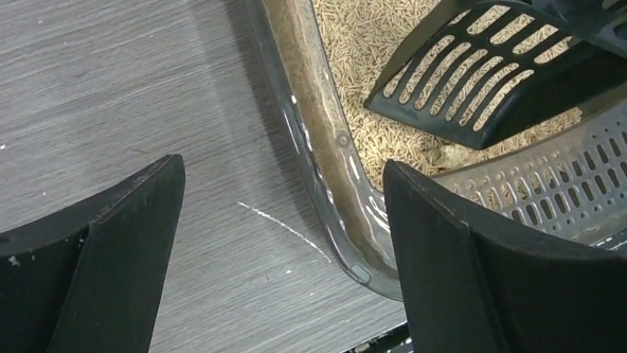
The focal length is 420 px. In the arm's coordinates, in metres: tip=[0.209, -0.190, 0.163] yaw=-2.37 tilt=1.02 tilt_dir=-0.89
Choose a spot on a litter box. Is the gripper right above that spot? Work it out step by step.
Litter box: pixel (561, 186)
Where the gripper would land: (251, 170)
Error right in the image ~ 0.181 m
Error up in the image ~ -0.007 m
Image right, in the arm's axes = (cos(yaw), sin(yaw)) = (cos(-2.37), sin(-2.37)) = (-0.717, -0.697)
Image up, in the arm's axes = (-sin(yaw), cos(yaw)) = (0.697, -0.717)
Move = error right * image right + error up * image up = 0.181 * (-0.717, -0.697) + (-0.007) * (0.697, -0.717) = (-0.135, -0.121) m
Target = tip + move = (0.209, -0.190) + (-0.135, -0.121) = (0.074, -0.311) m
Length of the move = sqrt((-0.135)**2 + (-0.121)**2) = 0.181 m
Lined up (within 0.02 m)? 0.181 >= 0.02, so no
